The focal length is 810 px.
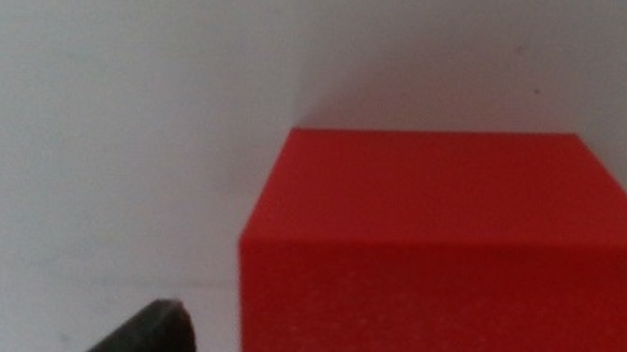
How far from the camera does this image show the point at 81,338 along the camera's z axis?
149 mm

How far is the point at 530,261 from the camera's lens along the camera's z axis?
8.7 centimetres

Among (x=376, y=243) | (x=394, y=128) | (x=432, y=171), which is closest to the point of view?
(x=376, y=243)

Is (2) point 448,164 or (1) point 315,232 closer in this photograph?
(1) point 315,232

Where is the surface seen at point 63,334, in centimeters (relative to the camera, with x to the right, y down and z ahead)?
(-4.4, 2.8, 14.9)

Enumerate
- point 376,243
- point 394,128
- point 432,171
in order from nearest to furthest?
point 376,243 → point 432,171 → point 394,128

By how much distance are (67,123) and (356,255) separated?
0.071 m

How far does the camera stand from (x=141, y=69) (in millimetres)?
136

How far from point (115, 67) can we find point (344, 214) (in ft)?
0.193

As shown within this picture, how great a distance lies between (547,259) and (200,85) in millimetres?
70

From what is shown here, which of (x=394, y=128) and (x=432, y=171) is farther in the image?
(x=394, y=128)

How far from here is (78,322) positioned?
14.8 centimetres

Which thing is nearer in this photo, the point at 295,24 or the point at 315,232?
the point at 315,232

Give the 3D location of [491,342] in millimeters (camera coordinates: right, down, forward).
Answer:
(20, 18, 89)

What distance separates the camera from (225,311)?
0.146 metres

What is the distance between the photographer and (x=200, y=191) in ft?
0.460

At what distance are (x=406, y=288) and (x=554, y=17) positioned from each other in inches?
2.44

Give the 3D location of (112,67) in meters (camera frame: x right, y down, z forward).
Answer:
(-0.033, -0.018, 0.136)

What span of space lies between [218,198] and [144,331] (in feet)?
0.122

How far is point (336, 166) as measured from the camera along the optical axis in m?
0.116

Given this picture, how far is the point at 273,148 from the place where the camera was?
13.7 cm

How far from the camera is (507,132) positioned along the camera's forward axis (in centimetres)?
13.3
